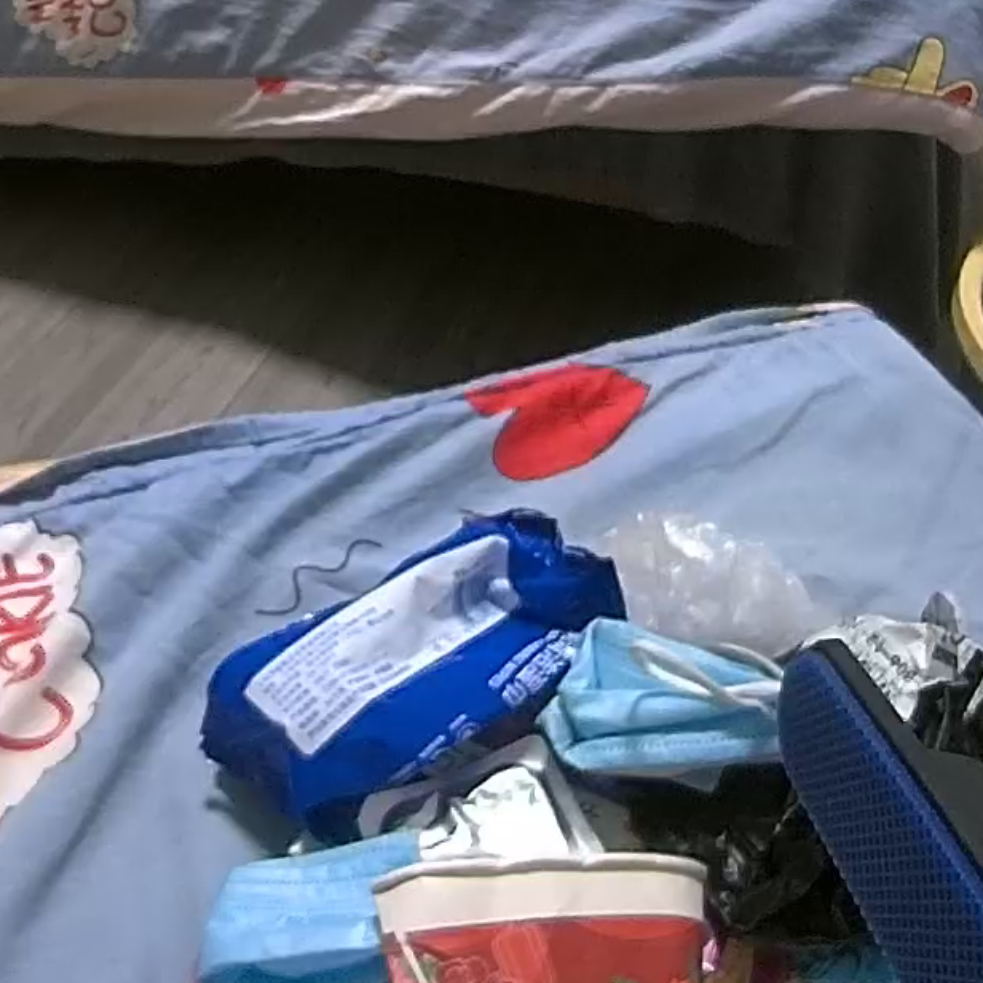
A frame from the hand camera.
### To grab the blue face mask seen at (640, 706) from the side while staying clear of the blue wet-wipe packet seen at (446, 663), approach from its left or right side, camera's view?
Right.

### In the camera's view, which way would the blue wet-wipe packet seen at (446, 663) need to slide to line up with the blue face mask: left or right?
Right.

